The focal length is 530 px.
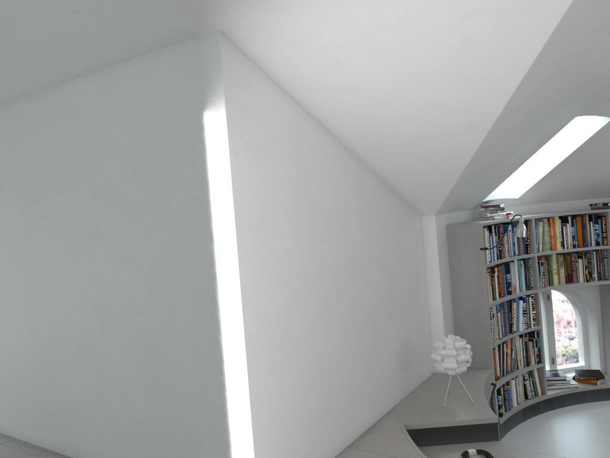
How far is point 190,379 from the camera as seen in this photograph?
304 centimetres

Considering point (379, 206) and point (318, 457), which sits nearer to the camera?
point (318, 457)

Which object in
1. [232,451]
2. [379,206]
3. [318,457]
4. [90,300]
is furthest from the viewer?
[379,206]

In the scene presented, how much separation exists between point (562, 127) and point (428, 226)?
4.66 feet

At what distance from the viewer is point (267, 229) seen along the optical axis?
3016 mm

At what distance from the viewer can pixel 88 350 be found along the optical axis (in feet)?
11.8

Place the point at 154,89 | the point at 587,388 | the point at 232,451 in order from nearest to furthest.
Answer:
the point at 232,451 < the point at 154,89 < the point at 587,388

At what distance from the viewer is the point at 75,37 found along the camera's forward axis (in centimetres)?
305

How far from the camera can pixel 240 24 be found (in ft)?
8.91

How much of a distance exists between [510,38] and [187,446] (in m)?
2.81

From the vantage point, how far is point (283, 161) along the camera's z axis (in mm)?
3179

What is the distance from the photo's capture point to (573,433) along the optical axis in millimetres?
4999

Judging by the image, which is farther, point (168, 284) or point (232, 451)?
point (168, 284)

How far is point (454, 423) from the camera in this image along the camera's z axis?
386cm

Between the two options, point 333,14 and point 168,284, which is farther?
point 168,284

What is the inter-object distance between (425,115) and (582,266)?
3.55m

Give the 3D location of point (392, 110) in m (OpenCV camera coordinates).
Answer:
(0.55, -0.64, 3.28)

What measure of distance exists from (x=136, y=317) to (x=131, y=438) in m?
0.80

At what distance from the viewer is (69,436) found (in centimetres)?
377

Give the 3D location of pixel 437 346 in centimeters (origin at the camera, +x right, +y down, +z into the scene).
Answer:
(105, 105, 418)

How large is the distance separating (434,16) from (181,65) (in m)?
1.38

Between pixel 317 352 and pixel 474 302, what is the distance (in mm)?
2227

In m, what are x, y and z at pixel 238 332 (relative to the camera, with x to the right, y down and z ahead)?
(-0.35, 0.64, 2.82)
